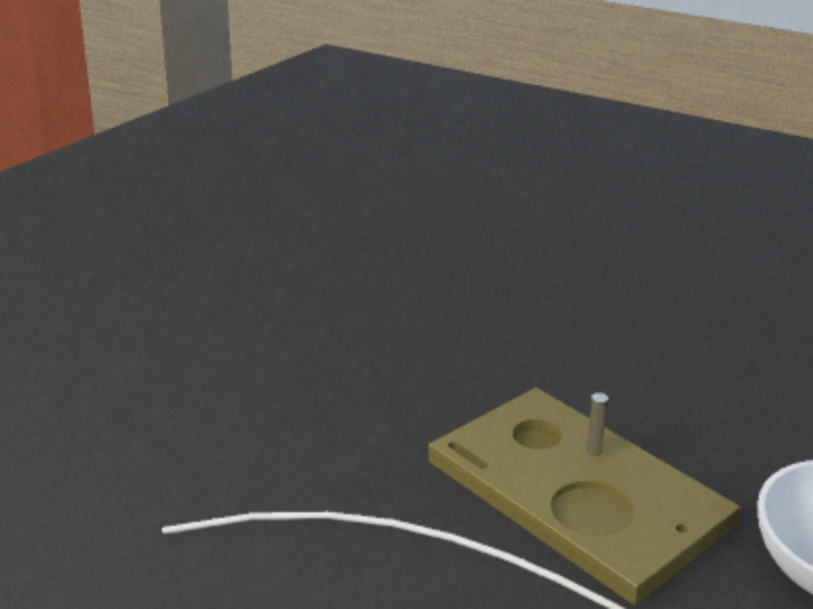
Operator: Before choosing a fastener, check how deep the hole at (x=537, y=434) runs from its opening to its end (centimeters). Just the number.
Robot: 0.7
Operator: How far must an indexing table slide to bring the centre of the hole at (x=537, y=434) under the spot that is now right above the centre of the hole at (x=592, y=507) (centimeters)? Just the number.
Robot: 6.5
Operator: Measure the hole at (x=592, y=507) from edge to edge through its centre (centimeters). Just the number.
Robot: 4.1
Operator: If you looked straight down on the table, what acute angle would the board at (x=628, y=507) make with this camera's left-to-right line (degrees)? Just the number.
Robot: 50
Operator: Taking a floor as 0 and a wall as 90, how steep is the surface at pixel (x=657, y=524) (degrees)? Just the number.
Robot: 0
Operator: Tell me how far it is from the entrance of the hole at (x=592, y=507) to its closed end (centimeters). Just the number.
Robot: 0.5
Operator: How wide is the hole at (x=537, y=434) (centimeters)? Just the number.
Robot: 2.7
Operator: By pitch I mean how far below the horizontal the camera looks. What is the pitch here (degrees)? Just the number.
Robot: 29
